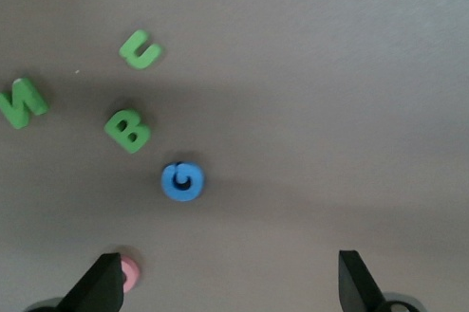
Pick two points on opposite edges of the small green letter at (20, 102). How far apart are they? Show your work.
True span ≈ 3.2 cm
Opposite edges: (4, 114), (37, 91)
Span in pixels = √((37 - 4)² + (114 - 91)²) = 40 px
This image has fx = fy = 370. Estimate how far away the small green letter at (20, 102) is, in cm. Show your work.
Depth = focal length · true span / span in pixels = 370 · 3.2 / 40 = 29.6 cm
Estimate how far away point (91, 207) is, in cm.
30.2
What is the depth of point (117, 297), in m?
0.143
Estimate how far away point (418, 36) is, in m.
0.266
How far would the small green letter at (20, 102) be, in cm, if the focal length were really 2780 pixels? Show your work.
Depth = focal length · true span / span in pixels = 2780 · 3.2 / 40 = 222.4 cm
